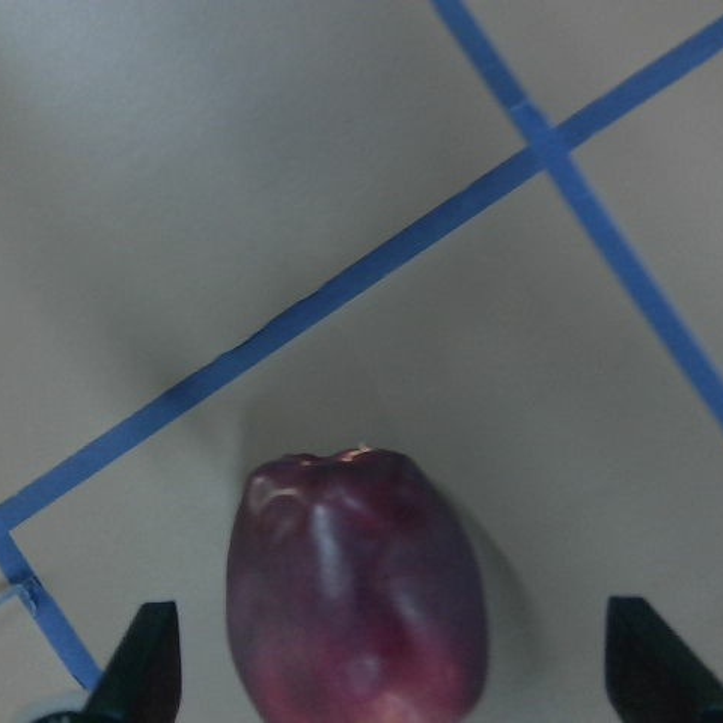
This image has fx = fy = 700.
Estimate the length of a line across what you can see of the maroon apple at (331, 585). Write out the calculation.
True size ~ 8.0 cm
Edge pixels: (228, 585), (481, 585)
Apparent size = 481 - 228 = 253 px
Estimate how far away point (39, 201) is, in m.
0.233
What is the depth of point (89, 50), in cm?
23.2
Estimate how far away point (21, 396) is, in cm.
23.4
